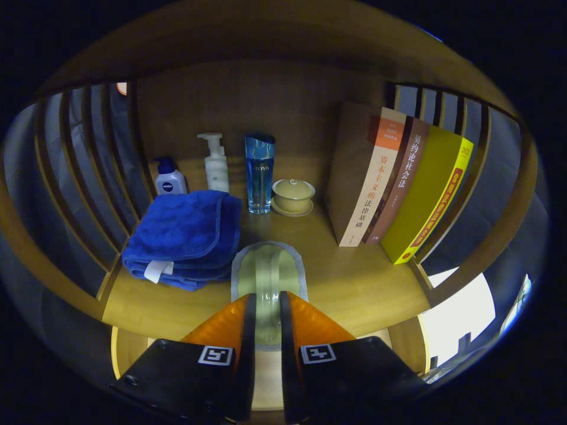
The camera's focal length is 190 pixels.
If I'm looking through this camera, how far away is the white pump bottle at (216, 164)?
Answer: 35.0 cm
If I'm looking through this camera, how far away is the tall blue bottle at (260, 173)?
Answer: 35.6 cm
If I'm looking through this camera, how far away is the folded blue towel at (186, 236)?
Answer: 25.3 cm
If I'm looking through this camera, how far away is the small blue-capped lotion bottle at (170, 177)?
Answer: 34.8 cm
